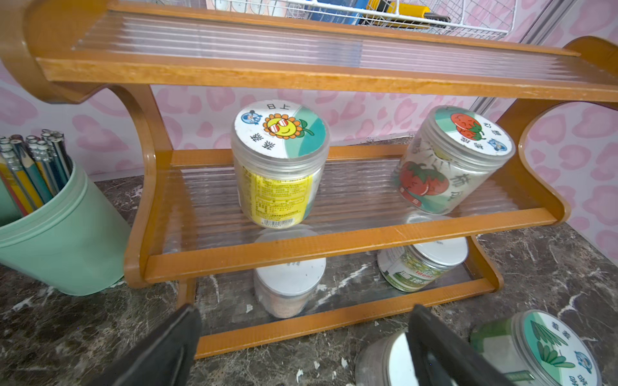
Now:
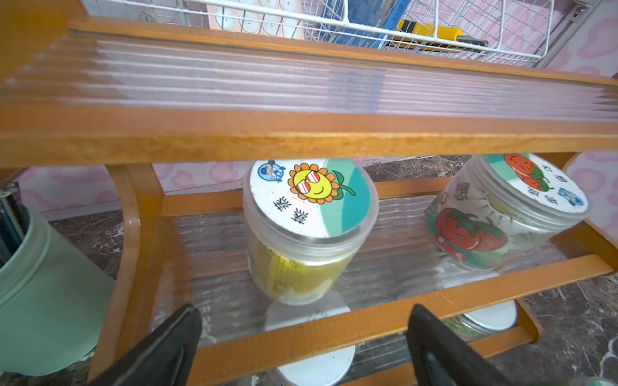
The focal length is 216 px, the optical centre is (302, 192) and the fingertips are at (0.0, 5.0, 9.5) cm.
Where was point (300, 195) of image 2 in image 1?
[271, 133]
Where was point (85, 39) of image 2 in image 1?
[117, 16]
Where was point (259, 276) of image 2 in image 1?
[246, 205]
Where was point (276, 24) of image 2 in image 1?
[261, 5]
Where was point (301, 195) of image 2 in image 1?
[271, 133]
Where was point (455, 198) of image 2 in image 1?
[412, 152]
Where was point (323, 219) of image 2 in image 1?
[285, 148]
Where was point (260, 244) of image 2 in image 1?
[243, 170]
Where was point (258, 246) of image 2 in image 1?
[242, 173]
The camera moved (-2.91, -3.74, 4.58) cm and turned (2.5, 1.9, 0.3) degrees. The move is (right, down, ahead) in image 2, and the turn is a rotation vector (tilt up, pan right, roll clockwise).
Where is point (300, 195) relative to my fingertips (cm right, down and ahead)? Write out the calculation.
In image 1: (271, 133)
Lens distortion: small, but non-square pixels can throw off triangulation
Estimated depth: about 12.3 cm
Right of the camera = (x - centre x) * depth / focal length = (300 - 302) * 12.3 / 216 = -0.1 cm
Down from the camera = (y - centre y) * depth / focal length = (195 - 192) * 12.3 / 216 = 0.2 cm
Offset = (right, down, depth) - fingertips = (-0.1, 0.2, 12.3) - (0.0, 5.0, 9.5) = (-0.1, -4.8, 2.8) cm
Is that point where the fingertips would close? no
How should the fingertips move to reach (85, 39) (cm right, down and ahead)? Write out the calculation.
In image 1: (117, 16)
Lens distortion: small
With the camera's turn undone = (117, 16) rotated by (-2.5, -1.9, -0.3) degrees = (110, 27)
Disparity in x = 110 - 85 = 25 px
Pixels from centre = 110 - 302 = -192 px
Depth = (focal length * move right - pixels from centre * move ahead) / disparity = (216 * (-2.91) - (-192) * 4.58) / 25 = (-628.56 - (-879.36)) / 25 = 250.8 / 25 = 10.0 cm
Right of the camera: about -10.1 cm
Down from the camera: about -6.7 cm
Offset = (right, down, depth) - fingertips = (-10.1, -6.7, 10.0) - (0.0, 5.0, 9.5) = (-10.1, -11.7, 0.5) cm
Is that point where the fingertips would close? no
